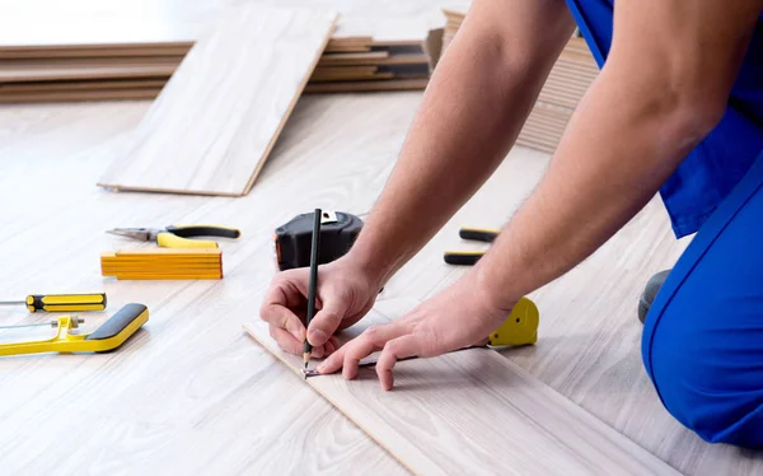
Work out how long the black tape measure @ x=303, y=237 is. Report lengths in m. Leave out the unit.
0.1

check: width of the laminate plank @ x=225, y=105 < 0.1 metres? (Y/N)
N.

Between the pliers @ x=178, y=236 and the pencil @ x=313, y=281, what's closest to the camera?
pencil

Depth reading at the black tape measure @ x=303, y=237 in m? Leave out the unit.
1.5

